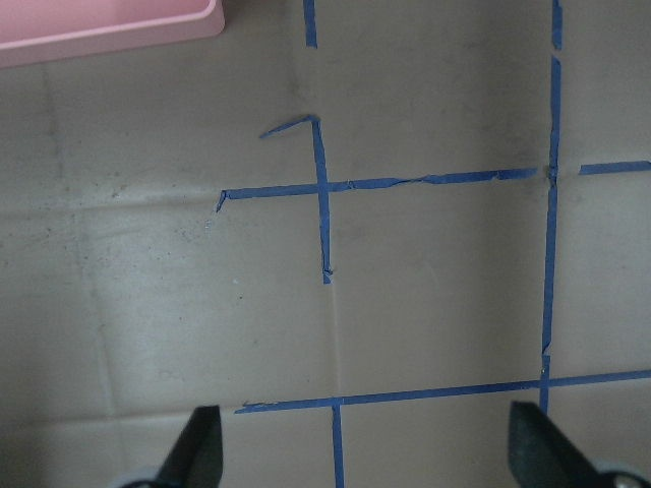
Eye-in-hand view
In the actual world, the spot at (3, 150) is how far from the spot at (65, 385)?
Straight-line distance, the spot at (3, 150) to the spot at (65, 385): 25.4 centimetres.
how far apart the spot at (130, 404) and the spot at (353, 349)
The distance separating the spot at (130, 404) and the spot at (353, 349) is roughly 25.4 centimetres.
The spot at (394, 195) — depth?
Along the camera's viewing axis, the spot at (394, 195) is 48.6 centimetres out.
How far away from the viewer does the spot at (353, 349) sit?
The distance between the lens and the spot at (353, 349) is 52.0 centimetres.
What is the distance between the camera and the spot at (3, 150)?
The spot at (3, 150) appears at a camera distance of 45.8 centimetres.
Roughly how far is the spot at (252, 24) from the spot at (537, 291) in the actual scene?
The real-world distance between the spot at (252, 24) and the spot at (537, 291) is approximately 40.1 centimetres.
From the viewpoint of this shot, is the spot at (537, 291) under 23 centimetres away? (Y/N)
N
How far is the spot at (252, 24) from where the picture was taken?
The distance from the camera to the spot at (252, 24) is 44.4 centimetres.
